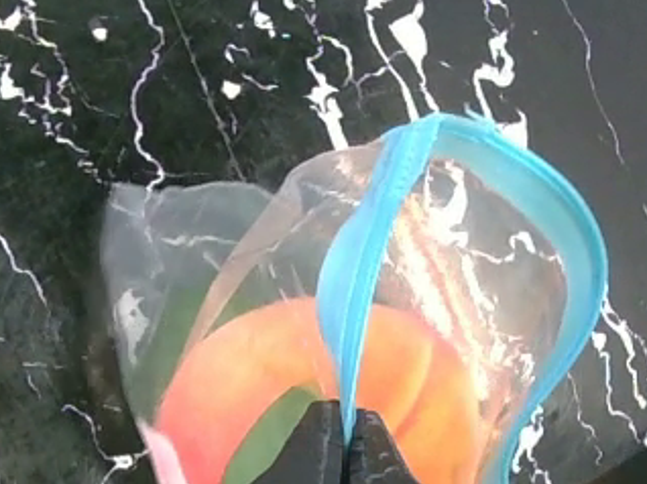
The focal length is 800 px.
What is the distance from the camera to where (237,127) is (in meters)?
0.303

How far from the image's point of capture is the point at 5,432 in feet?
0.865

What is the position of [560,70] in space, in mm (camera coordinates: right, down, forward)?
(106, -76, 357)

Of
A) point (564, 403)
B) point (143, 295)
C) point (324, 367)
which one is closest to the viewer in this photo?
point (324, 367)

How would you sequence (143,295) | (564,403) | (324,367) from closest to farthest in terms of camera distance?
1. (324,367)
2. (143,295)
3. (564,403)

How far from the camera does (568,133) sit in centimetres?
35.5

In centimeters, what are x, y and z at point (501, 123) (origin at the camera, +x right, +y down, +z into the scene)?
(7.7, -5.0, 34.5)

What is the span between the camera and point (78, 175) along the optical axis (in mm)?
281

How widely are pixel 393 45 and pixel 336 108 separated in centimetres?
3.8

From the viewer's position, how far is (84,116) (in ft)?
0.933

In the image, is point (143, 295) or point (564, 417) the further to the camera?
point (564, 417)

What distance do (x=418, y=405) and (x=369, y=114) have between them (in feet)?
0.581

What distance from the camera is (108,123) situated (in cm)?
28.7

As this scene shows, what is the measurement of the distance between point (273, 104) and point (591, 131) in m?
0.149

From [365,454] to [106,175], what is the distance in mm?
197

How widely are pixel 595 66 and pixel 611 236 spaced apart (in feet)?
0.255

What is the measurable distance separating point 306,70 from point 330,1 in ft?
0.099

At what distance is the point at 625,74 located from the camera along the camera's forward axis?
0.370 m

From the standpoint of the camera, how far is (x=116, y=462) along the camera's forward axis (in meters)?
0.274

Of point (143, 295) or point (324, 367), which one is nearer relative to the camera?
point (324, 367)

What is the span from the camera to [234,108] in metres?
0.303

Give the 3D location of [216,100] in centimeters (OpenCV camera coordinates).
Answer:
(-3.9, -5.1, 30.1)

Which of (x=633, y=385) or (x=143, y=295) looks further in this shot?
(x=633, y=385)
